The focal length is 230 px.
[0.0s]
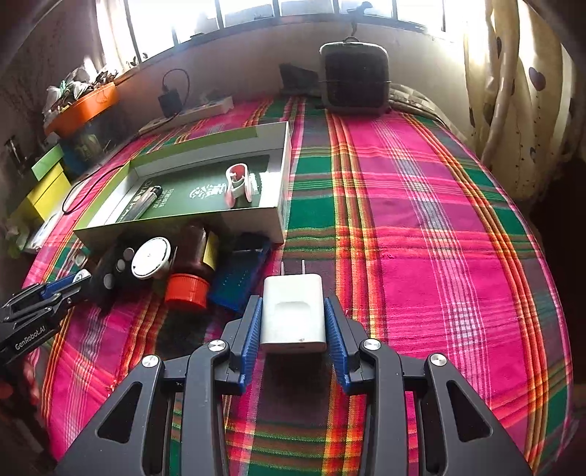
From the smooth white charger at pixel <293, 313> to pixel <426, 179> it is 7.6 inches.
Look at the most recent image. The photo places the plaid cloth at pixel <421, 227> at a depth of 6.2 inches.
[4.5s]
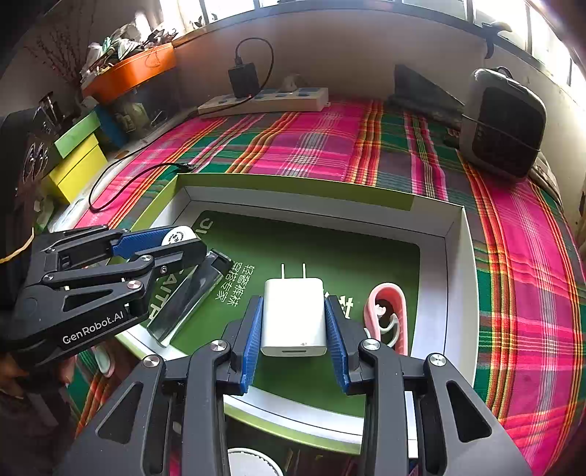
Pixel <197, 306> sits 5.4 inches from the camera.
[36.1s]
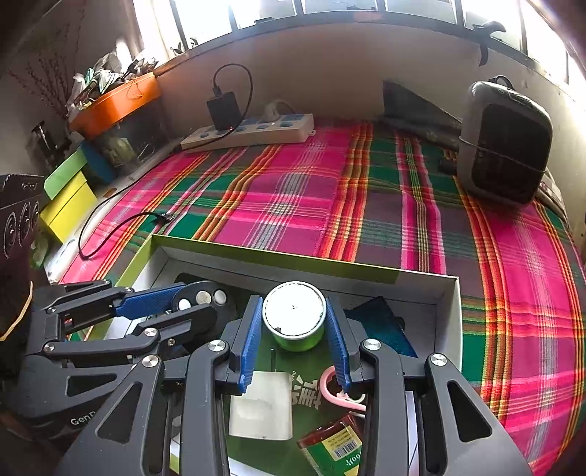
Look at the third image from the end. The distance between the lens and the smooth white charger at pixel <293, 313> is 4.2 inches.
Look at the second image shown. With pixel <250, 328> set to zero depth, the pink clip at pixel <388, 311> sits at 0.8 inches.
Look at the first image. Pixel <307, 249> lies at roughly 6.2 inches from the camera.
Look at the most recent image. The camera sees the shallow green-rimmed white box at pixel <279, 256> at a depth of 5.5 inches.
